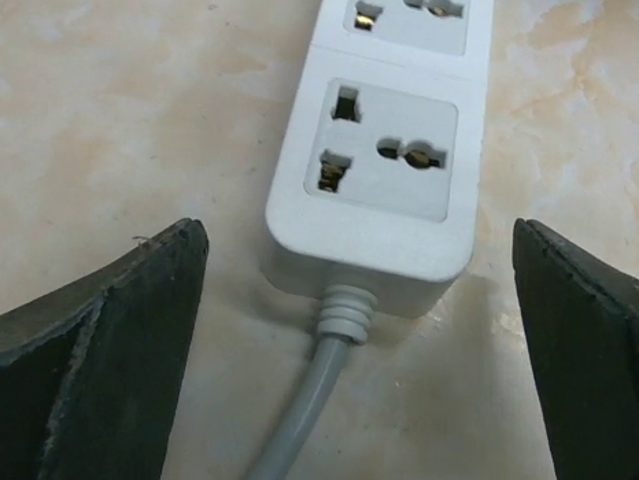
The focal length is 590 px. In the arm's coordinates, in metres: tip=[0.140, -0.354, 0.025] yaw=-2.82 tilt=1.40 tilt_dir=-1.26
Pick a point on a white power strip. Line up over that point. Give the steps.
White power strip: pixel (377, 174)
Going straight down, the gripper lands at: (356, 231)
Error right in the picture ≈ 0.004 m
Error up in the picture ≈ 0.008 m
Picture right, in the arm's axes = (cos(yaw), sin(yaw)) = (cos(-2.82), sin(-2.82)) = (-0.949, -0.316)
Picture up, in the arm's axes = (-sin(yaw), cos(yaw)) = (0.316, -0.949)
Move = error right × picture right + error up × picture up = 0.004 × (-0.949, -0.316) + 0.008 × (0.316, -0.949) = (-0.001, -0.009) m
Goal = tip + move = (0.140, -0.354) + (-0.001, -0.009) = (0.139, -0.363) m
Length of the move = √((-0.001)² + (-0.009)²) = 0.009 m
Lined up to begin with (within 0.02 m)? 0.009 < 0.02, so yes
